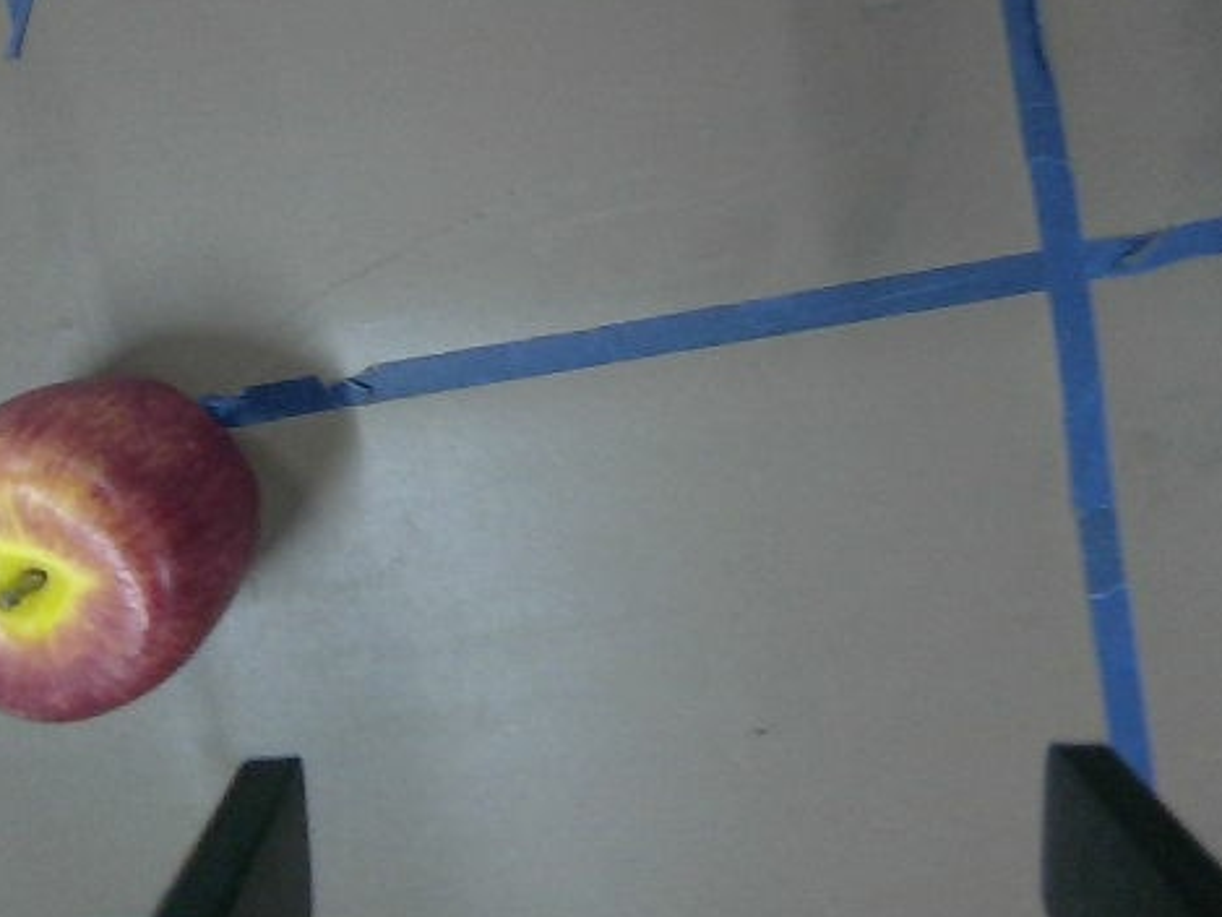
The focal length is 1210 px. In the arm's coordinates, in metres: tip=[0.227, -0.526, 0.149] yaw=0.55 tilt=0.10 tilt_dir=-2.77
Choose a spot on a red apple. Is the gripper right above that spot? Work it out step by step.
Red apple: at (79, 535)
Spot straight below the gripper: (685, 510)
Gap right in the picture ~ -0.128 m
Gap up in the picture ~ 0.009 m (measured parallel to the ground, though from here the point appears below the landing spot)
Picture right, in the arm's axes = (cos(yaw), sin(yaw)) = (cos(0.55), sin(0.55)) = (0.853, 0.523)
Picture up, in the arm's axes = (-sin(yaw), cos(yaw)) = (-0.523, 0.853)
Move = gap right * picture right + gap up * picture up = -0.128 * (0.853, 0.523) + 0.009 * (-0.523, 0.853) = (-0.114, -0.059) m
New position = tip + move = (0.227, -0.526) + (-0.114, -0.059) = (0.113, -0.585) m
Length of the move = sqrt((-0.114)**2 + (-0.059)**2) = 0.128 m
Lined up (within 0.02 m)? 0.128 >= 0.02, so no
